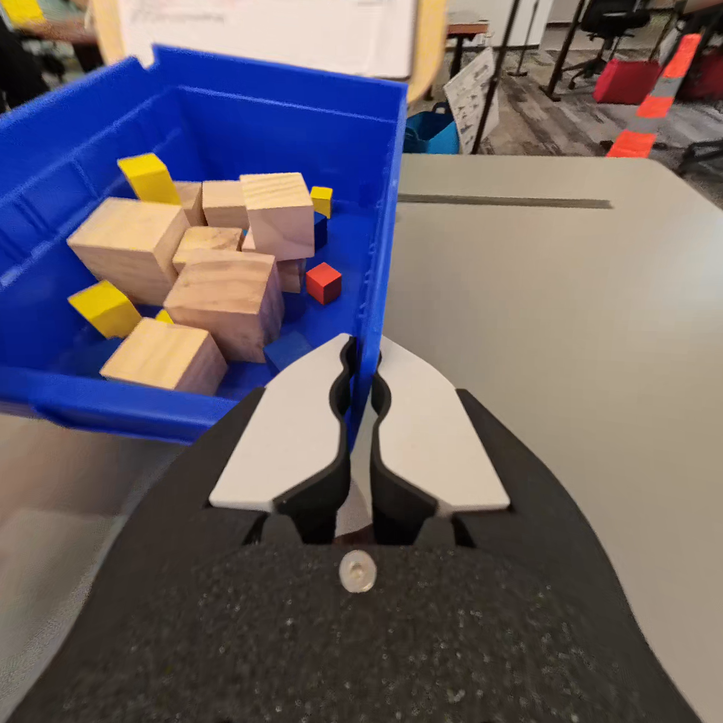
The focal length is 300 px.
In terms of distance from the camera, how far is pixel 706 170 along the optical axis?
204.6 cm

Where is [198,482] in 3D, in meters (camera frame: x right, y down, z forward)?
(-0.036, 0.027, 0.067)

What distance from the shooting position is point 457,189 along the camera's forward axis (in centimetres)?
43.2

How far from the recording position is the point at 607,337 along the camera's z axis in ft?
0.85

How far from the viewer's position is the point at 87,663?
43mm

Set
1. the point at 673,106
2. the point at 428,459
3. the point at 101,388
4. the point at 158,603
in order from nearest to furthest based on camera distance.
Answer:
the point at 158,603, the point at 428,459, the point at 101,388, the point at 673,106

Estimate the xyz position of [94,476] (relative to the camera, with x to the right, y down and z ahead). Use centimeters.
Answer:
(-16.7, 7.2, 19.0)

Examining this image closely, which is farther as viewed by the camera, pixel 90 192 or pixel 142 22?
pixel 142 22

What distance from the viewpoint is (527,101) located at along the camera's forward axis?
123.31 inches

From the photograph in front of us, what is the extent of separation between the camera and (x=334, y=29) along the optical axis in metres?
0.28

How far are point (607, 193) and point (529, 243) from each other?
0.624ft

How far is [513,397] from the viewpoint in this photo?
0.22 meters

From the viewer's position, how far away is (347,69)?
0.29 m

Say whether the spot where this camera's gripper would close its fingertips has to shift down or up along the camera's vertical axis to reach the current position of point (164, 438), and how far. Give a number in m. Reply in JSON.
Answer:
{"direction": "down", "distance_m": 0.046}

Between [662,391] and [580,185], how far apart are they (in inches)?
14.13

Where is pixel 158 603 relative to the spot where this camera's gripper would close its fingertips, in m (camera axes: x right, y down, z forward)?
(-0.030, 0.046, -0.098)

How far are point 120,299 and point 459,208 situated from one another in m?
0.39

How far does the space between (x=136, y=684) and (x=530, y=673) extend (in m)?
0.05

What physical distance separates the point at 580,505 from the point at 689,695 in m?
0.08

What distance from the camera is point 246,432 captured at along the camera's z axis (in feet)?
0.26

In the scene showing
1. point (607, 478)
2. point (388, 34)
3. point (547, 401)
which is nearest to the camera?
point (607, 478)

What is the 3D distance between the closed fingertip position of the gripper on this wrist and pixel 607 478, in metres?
0.18

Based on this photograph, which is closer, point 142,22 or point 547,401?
point 547,401

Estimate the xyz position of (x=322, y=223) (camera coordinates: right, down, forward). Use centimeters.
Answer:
(-3.3, -11.8, 25.8)

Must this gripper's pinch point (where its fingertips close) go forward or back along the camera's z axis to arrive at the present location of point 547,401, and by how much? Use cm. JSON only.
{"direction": "forward", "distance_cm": 7.8}

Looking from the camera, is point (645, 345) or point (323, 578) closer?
point (323, 578)

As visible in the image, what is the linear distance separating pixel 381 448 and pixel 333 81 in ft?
0.99
